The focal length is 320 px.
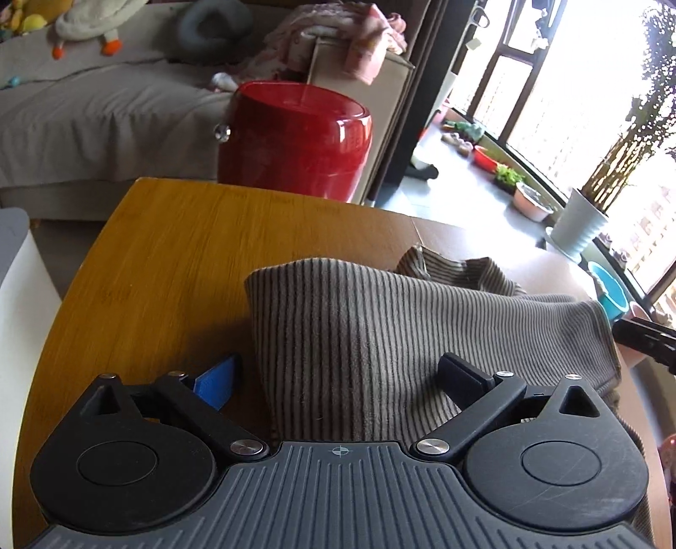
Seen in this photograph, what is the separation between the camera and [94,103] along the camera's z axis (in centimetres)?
54.1

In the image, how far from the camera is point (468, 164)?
231.5cm

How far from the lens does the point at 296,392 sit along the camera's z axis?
0.122 m

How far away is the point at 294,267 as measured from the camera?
14.9cm

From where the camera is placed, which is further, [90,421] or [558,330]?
[558,330]

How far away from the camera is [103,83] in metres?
0.615

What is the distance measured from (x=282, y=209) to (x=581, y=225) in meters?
1.855

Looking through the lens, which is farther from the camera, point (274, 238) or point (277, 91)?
point (277, 91)

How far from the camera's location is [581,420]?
0.055 metres

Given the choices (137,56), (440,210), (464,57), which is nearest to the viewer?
(137,56)

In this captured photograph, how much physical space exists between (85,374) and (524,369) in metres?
0.247

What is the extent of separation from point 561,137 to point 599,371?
264.1cm

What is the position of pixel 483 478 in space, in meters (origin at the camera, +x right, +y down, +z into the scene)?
(0.028, 0.039, 0.048)

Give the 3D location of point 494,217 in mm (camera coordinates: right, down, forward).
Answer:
(941, -371, 1723)

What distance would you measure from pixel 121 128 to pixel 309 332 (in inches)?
30.68

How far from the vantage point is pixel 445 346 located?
0.152m

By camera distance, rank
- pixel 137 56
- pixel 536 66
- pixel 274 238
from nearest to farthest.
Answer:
pixel 274 238 < pixel 137 56 < pixel 536 66

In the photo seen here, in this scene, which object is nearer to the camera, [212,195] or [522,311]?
[522,311]

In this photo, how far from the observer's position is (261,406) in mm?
144

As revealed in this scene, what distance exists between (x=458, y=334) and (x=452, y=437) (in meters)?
0.104

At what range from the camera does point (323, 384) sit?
0.122m

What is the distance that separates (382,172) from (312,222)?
901mm

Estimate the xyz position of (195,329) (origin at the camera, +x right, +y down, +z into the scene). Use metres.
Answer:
(-0.079, 0.028, 0.161)
